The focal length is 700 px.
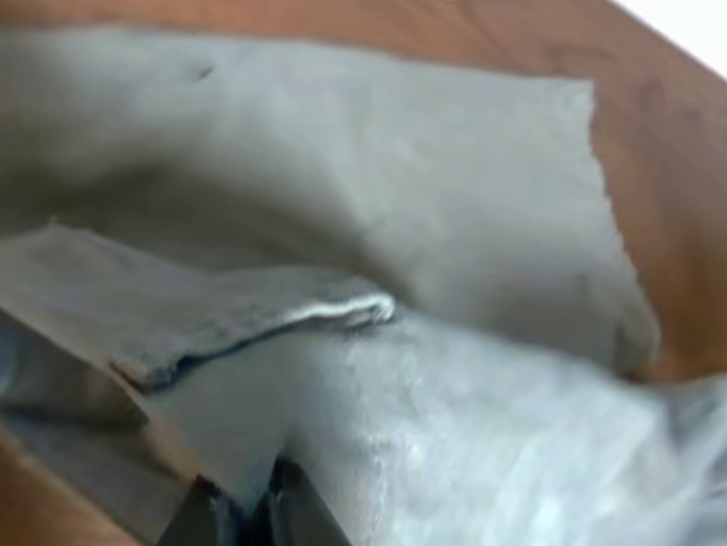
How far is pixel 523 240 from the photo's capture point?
0.555 m

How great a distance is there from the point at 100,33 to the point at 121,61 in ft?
0.062

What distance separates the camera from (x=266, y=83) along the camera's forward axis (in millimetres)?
419

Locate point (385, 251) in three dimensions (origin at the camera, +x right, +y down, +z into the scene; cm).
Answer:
(1.2, -1.4, 46.4)

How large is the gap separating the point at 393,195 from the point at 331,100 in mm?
76

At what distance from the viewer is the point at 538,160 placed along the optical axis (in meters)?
0.584

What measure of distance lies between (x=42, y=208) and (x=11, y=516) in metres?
0.140

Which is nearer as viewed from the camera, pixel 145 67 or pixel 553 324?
pixel 145 67

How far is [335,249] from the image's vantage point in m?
0.435

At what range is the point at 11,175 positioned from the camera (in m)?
0.307

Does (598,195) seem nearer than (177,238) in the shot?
No

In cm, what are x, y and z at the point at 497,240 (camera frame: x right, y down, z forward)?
(9.6, -2.5, 53.8)

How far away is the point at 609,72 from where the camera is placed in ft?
2.241

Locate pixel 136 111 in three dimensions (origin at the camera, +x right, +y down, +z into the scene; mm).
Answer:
(-120, -86, 357)

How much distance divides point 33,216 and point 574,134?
46.2cm

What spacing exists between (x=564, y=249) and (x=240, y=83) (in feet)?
0.996

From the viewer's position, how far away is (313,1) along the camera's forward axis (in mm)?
461

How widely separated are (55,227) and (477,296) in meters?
0.309

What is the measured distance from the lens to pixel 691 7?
0.728m

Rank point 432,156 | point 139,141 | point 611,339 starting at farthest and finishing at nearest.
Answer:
point 611,339 → point 432,156 → point 139,141

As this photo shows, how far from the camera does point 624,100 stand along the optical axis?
2.261 ft

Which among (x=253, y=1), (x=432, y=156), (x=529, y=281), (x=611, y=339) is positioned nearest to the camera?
(x=253, y=1)

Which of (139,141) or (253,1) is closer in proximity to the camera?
(139,141)
